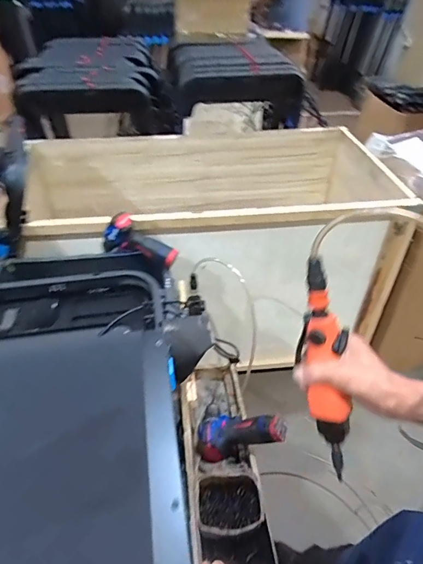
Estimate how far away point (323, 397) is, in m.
0.48
